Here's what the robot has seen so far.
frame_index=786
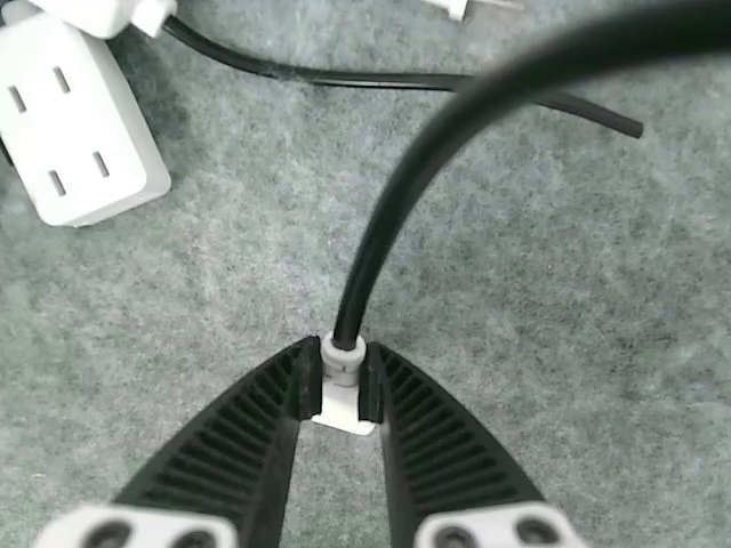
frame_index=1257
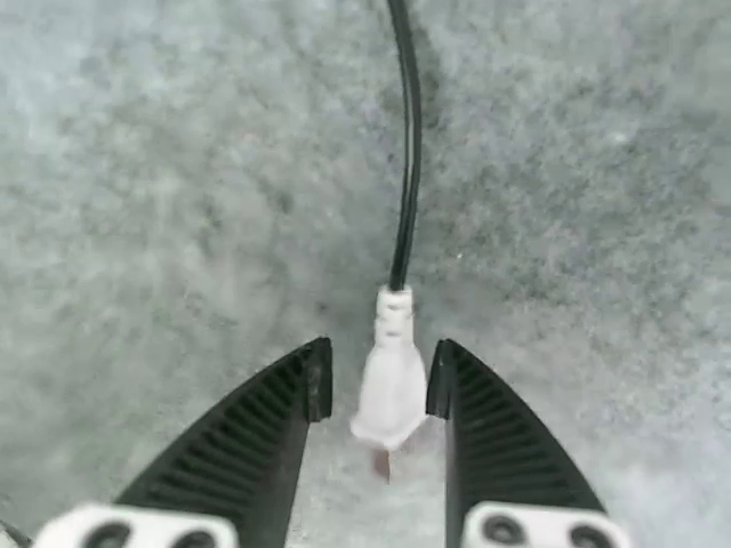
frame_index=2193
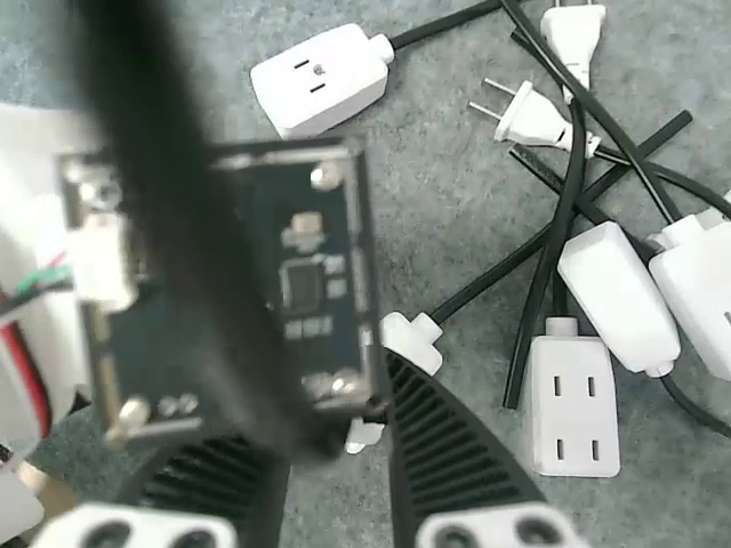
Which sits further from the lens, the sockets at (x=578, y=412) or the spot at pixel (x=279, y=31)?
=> The spot at pixel (x=279, y=31)
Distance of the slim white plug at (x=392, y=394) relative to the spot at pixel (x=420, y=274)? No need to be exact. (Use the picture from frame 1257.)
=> Around 3 cm
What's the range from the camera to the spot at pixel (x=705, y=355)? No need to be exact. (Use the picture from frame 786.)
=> Around 17 cm
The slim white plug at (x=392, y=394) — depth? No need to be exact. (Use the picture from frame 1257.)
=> Around 13 cm
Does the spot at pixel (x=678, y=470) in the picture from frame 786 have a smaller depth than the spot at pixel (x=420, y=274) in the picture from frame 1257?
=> No
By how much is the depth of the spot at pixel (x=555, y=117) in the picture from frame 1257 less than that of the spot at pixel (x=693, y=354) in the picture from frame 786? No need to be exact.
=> 5 cm
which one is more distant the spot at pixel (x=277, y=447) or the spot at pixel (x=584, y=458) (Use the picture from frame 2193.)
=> The spot at pixel (x=584, y=458)
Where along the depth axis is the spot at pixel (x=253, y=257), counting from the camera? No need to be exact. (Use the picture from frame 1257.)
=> Around 13 cm
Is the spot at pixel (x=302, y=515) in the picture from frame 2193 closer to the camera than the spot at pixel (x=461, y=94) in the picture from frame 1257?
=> No
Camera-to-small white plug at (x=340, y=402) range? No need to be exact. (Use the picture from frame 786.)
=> Around 13 cm
